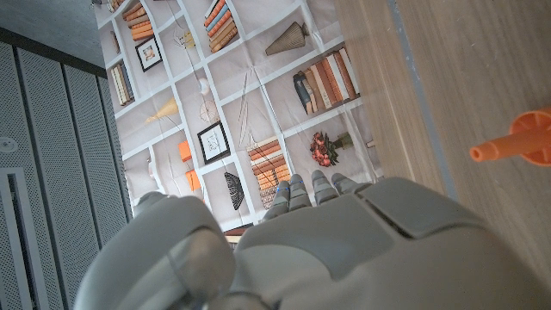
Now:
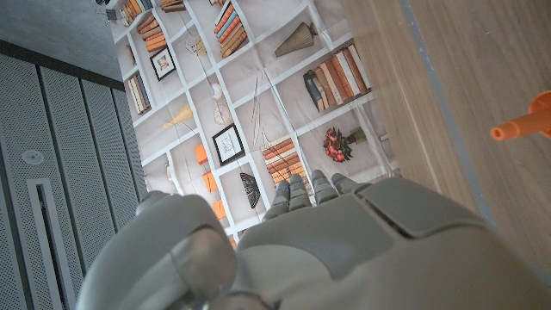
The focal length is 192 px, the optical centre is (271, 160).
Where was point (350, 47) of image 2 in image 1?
[341, 51]
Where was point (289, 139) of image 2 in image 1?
[276, 141]
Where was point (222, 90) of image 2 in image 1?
[210, 86]
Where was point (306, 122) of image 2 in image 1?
[293, 124]
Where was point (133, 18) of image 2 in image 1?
[119, 4]
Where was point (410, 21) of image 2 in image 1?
[398, 28]
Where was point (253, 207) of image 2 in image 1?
[236, 208]
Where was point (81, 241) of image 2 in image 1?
[56, 235]
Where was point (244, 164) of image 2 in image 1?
[228, 163]
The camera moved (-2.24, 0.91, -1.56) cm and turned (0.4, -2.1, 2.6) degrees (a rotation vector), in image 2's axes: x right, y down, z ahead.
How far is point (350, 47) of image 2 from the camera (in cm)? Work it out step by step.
In image 1: (341, 51)
Lens distortion: small, but non-square pixels can throw off triangulation
Estimated depth ≈ 55.6 cm
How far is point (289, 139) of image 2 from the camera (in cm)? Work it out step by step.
In image 1: (276, 141)
Lens distortion: small
Corrected for the turn = (276, 141) rotated by (-0.4, 2.1, -2.6) degrees = (282, 142)
Shift in x = 282 − 289 = -7 px, too small to triangulate
Estimated depth ≈ 60.0 cm
